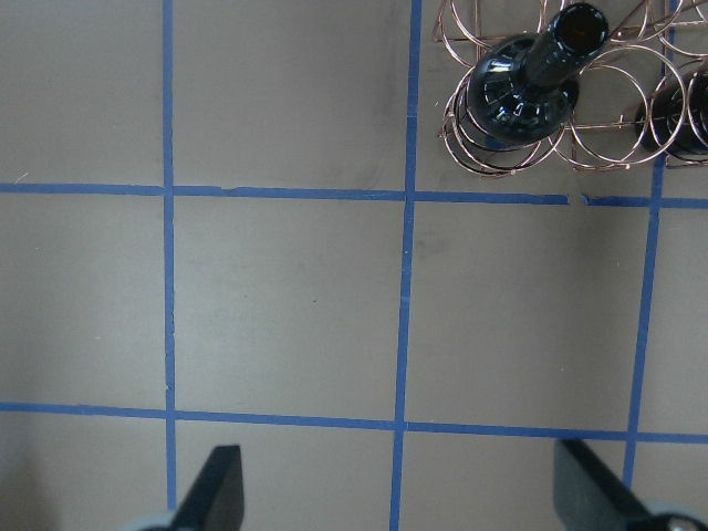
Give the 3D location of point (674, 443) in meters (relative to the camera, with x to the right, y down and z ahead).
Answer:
(0.324, 0.187, 0.524)

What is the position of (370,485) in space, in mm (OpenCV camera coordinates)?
(10, 239, 548)

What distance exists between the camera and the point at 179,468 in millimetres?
557

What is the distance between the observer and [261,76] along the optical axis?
1.645ft

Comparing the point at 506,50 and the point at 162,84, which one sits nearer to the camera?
the point at 506,50

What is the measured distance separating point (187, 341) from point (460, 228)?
12.08 inches

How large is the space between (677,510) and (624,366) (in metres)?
0.17

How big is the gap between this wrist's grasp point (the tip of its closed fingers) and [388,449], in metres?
0.41

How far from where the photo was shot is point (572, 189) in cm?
49.8

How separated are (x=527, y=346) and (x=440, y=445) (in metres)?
0.14

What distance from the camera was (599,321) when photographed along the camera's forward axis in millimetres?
513

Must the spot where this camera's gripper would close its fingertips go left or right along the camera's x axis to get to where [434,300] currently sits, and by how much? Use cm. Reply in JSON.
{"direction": "right", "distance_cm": 6.4}

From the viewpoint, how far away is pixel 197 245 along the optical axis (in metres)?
0.53

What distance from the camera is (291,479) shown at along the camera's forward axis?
55.2cm

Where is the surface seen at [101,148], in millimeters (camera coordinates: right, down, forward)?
(-263, -115, 519)

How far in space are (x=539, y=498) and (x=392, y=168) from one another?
14.91 inches

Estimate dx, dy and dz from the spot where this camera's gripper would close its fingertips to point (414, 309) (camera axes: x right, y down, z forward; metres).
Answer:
(0.044, -0.012, 0.362)

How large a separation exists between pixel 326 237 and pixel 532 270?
20.9 centimetres

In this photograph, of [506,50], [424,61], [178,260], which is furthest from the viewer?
[178,260]

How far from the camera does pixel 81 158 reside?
52.1 cm

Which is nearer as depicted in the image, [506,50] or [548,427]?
[506,50]

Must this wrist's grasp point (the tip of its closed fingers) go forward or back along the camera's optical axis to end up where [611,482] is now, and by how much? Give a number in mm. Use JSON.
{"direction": "back", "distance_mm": 42}

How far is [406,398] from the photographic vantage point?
0.53m

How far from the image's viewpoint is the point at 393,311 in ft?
1.72

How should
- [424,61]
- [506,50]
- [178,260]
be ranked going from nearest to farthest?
1. [506,50]
2. [424,61]
3. [178,260]

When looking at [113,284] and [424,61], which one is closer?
[424,61]

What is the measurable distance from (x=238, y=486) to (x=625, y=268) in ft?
1.55
